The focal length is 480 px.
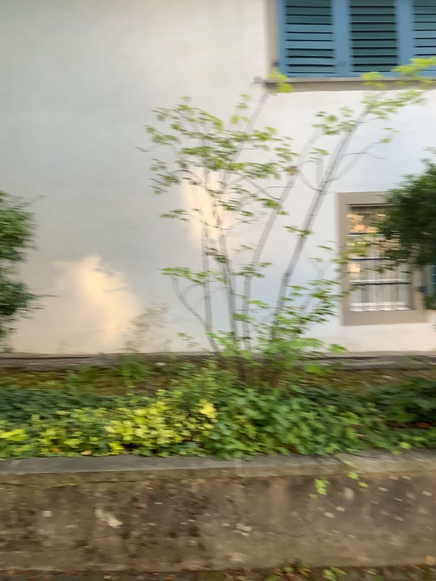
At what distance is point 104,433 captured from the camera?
7.86ft

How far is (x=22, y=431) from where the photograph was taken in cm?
245

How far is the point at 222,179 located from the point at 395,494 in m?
2.18

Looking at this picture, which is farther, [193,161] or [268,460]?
[193,161]

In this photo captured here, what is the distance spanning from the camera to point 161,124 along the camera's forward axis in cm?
338

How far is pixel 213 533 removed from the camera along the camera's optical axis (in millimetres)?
2197

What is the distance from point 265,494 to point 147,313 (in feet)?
9.65

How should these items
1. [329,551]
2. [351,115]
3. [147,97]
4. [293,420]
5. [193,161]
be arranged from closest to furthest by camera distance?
[329,551] → [293,420] → [351,115] → [193,161] → [147,97]

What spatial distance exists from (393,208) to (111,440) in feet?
6.75

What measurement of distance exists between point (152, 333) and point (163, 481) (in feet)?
9.20

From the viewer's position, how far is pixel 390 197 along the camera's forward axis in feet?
9.30

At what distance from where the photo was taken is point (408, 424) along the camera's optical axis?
8.28 ft

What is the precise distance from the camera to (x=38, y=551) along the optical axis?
214 centimetres

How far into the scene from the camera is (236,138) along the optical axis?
2859 mm

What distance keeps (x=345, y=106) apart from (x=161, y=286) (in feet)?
8.34

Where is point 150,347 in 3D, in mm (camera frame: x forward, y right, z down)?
(4887, -681, 640)

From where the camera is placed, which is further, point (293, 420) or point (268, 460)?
point (293, 420)

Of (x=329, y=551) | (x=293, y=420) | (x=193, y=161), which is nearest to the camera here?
(x=329, y=551)

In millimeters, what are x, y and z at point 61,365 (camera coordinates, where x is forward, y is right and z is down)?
(4047, -1307, 682)

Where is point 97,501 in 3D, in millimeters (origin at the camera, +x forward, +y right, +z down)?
(2162, -535, 975)

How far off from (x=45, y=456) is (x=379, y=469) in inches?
61.4

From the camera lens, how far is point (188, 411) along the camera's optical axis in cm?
252

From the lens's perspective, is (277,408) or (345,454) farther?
(277,408)
